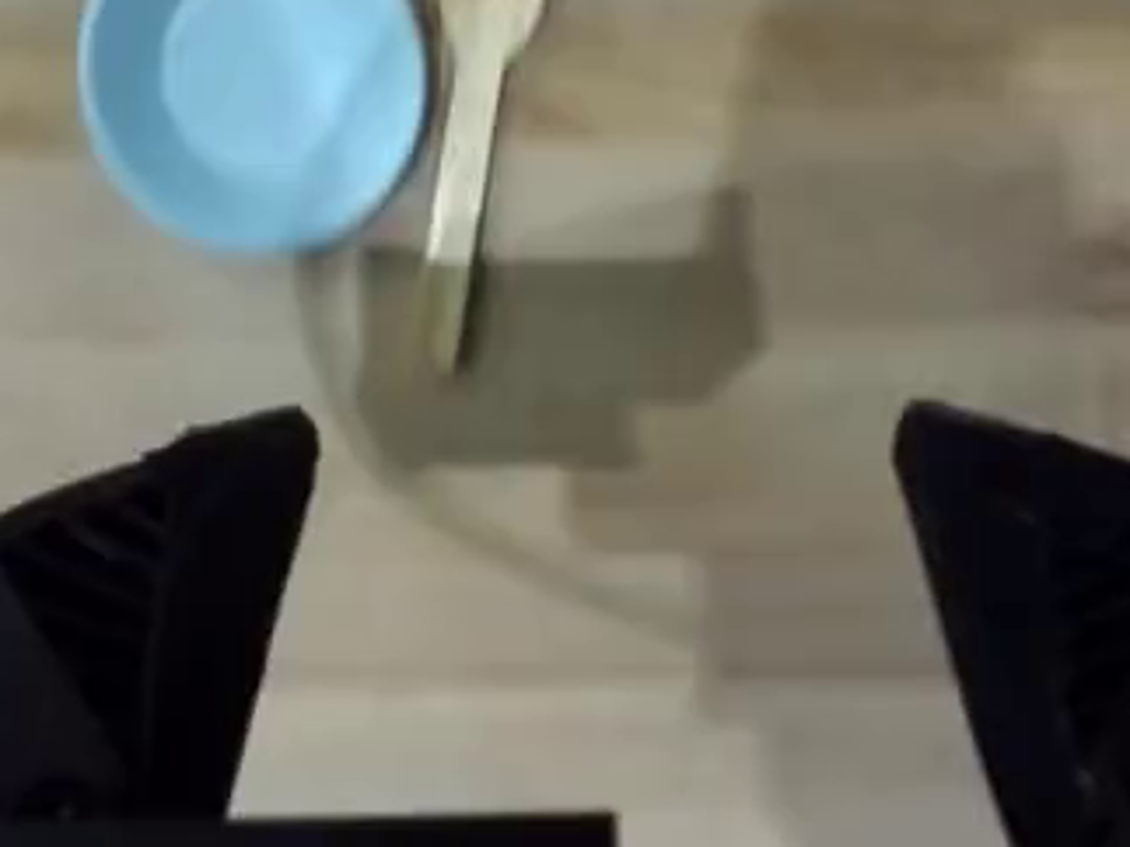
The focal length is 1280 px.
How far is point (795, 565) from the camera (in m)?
0.320
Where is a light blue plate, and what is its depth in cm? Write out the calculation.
Location: (250, 71)
Edge pixels: (82, 73), (425, 73)
Span in the image = 425 − 82 = 343 px
Actual span ≈ 7.8 cm
Distance = focal length × actual span / span in the image = 1280 × 7.8 / 343 = 29.1 cm
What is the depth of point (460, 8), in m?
0.291
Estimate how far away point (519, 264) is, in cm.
30.7
